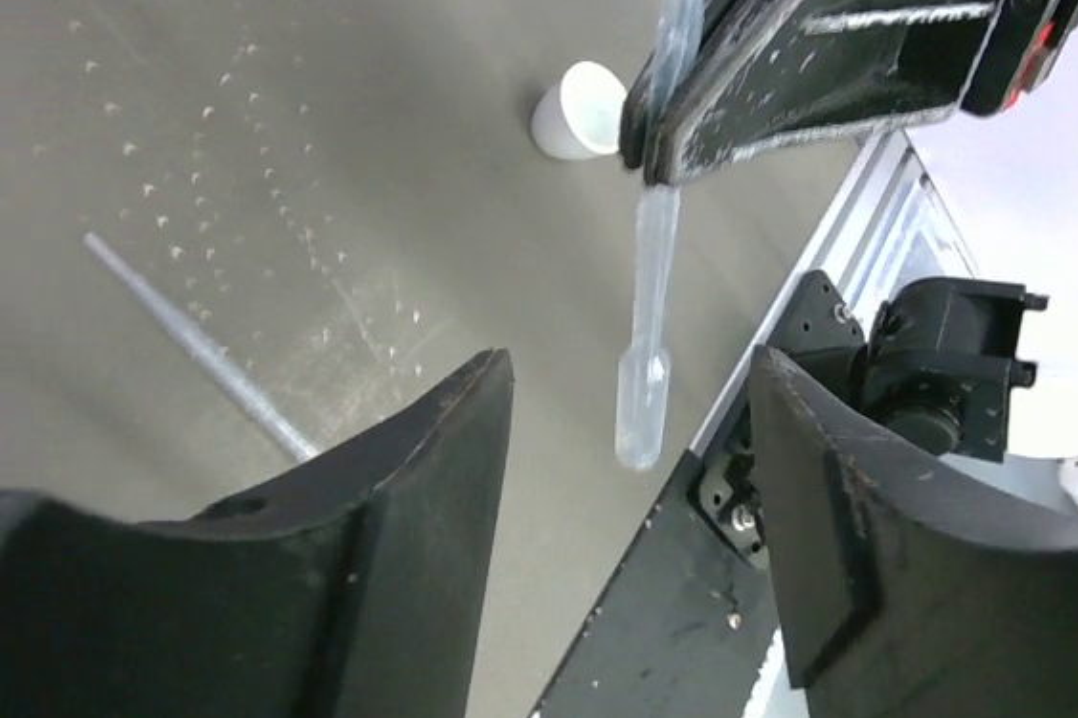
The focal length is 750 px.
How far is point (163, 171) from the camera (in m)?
0.266
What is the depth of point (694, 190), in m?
0.460
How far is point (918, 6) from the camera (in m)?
0.143
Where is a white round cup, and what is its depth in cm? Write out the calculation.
Location: (577, 121)
Edges: (571, 159), (584, 62)
Apparent size = √((584 - 571)² + (159 - 62)²) = 98 px
Real size ≈ 4.7 cm
Distance = focal length · real size / apparent size = 750 · 4.7 / 98 = 36.0 cm
